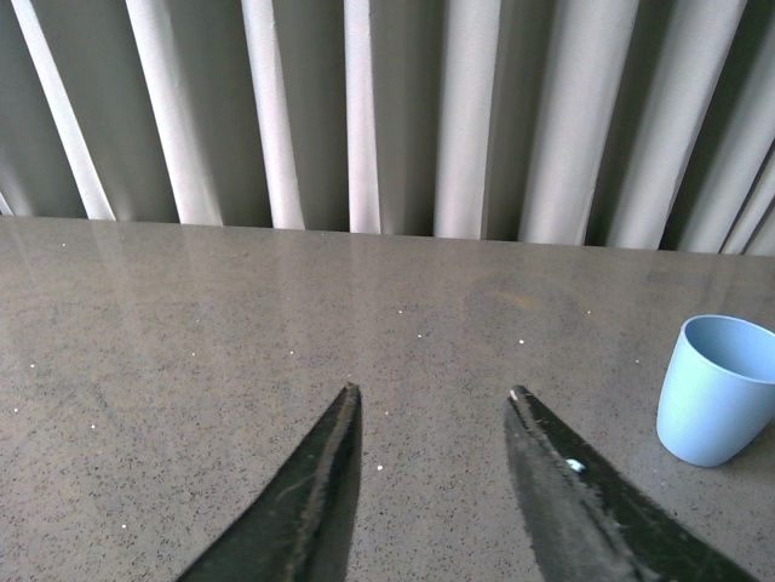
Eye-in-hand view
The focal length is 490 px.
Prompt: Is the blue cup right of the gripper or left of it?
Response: right

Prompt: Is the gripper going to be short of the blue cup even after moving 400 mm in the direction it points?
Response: no

